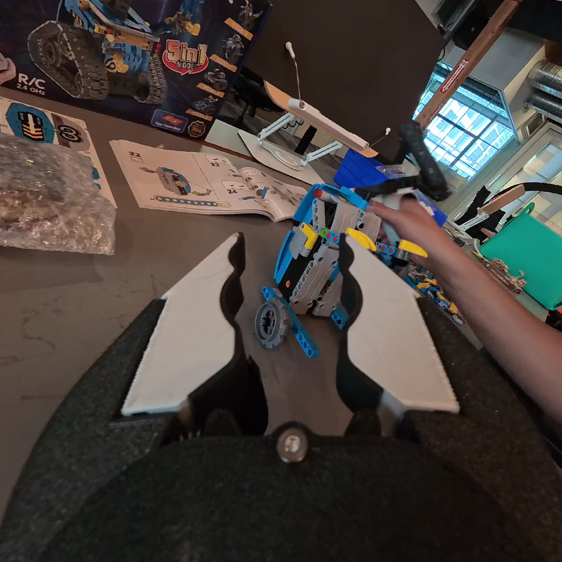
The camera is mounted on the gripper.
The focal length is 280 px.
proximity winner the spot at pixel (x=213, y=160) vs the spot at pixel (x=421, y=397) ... the spot at pixel (x=421, y=397)
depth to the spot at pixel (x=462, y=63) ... 354 cm
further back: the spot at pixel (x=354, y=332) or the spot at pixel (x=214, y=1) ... the spot at pixel (x=214, y=1)
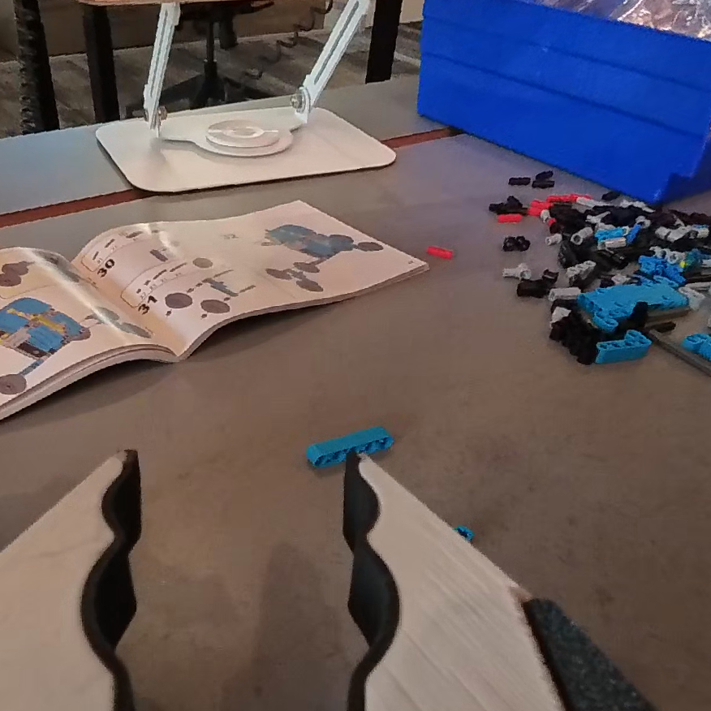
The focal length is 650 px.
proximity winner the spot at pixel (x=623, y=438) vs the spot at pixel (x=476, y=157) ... the spot at pixel (x=623, y=438)
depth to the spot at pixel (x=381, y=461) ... 29 cm
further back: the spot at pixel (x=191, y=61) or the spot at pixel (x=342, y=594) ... the spot at pixel (x=191, y=61)
